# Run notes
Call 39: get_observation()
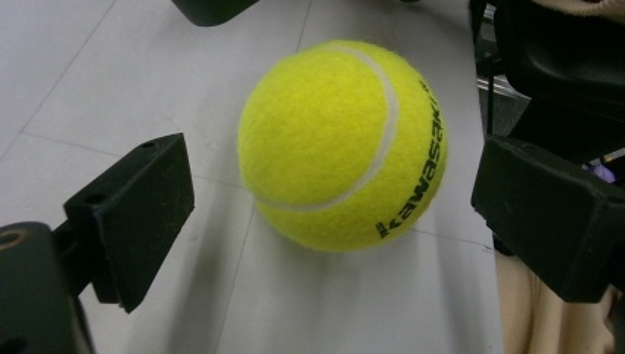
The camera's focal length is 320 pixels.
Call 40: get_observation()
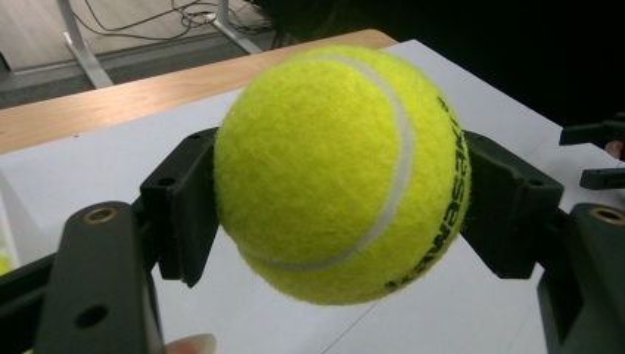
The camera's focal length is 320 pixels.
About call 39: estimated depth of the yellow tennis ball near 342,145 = 8.0 centimetres.
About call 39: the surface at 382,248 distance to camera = 13.4 centimetres.
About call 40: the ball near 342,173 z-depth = 6.6 centimetres.
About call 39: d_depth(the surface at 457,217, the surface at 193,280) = 3.5 centimetres.
